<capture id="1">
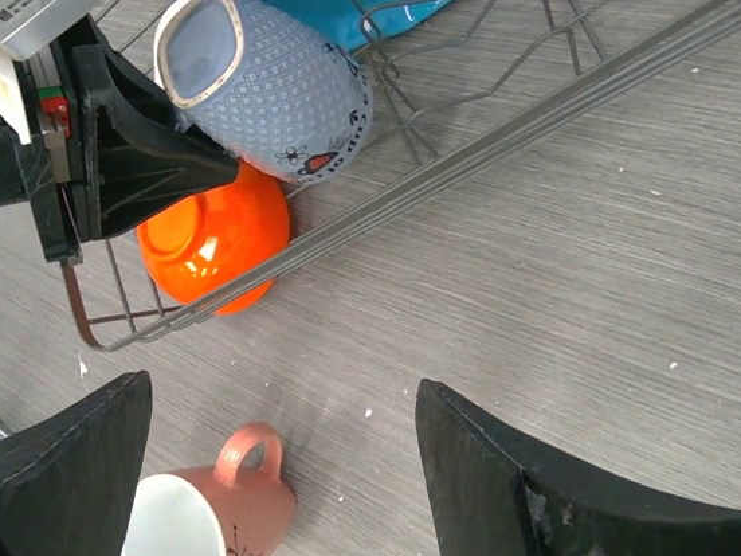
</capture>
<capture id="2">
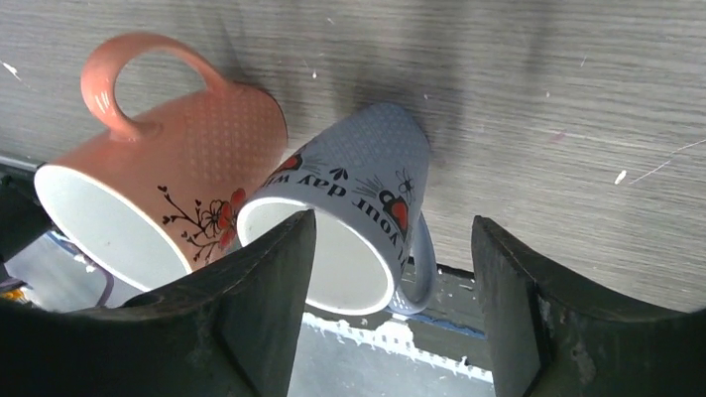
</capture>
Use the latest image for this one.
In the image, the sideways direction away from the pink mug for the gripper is right.
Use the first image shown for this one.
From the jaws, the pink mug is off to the left as seen in the photo.
